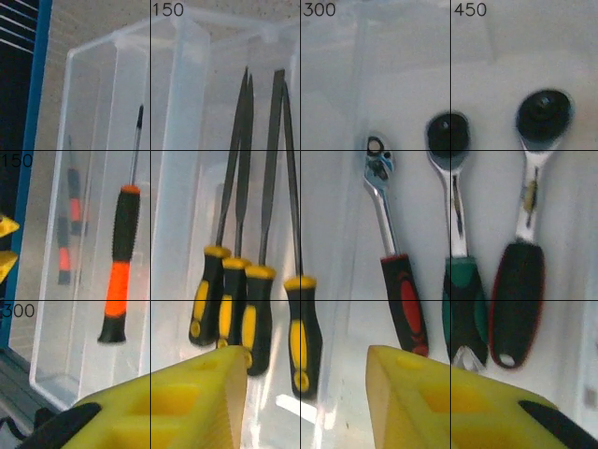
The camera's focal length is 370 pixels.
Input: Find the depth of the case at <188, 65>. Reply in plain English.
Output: Measured from the camera, the case at <188, 65> is 18.9 cm away.
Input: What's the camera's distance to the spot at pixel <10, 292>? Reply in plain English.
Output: The z-distance from the camera to the spot at pixel <10, 292> is 61.0 cm.
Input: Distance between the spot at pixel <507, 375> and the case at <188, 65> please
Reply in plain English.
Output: The actual distance between the spot at pixel <507, 375> and the case at <188, 65> is close to 24.2 cm.
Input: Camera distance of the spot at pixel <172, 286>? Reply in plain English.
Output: As far as I can tell, the spot at pixel <172, 286> is 19.6 cm from the camera.
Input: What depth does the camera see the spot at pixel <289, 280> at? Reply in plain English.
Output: The spot at pixel <289, 280> sits 18.8 cm from the camera.
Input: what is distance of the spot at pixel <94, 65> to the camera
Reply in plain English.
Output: From where the picture was taken, the spot at pixel <94, 65> is about 24.4 cm away.
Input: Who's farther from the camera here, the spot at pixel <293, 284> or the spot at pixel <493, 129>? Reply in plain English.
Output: Between the spot at pixel <293, 284> and the spot at pixel <493, 129>, the greater distance from the camera belongs to the spot at pixel <493, 129>.
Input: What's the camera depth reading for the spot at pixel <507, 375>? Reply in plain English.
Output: The spot at pixel <507, 375> lies at roughly 20.4 cm from the camera.
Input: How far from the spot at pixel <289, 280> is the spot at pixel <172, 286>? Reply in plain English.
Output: The spot at pixel <172, 286> and the spot at pixel <289, 280> are 6.4 cm apart.
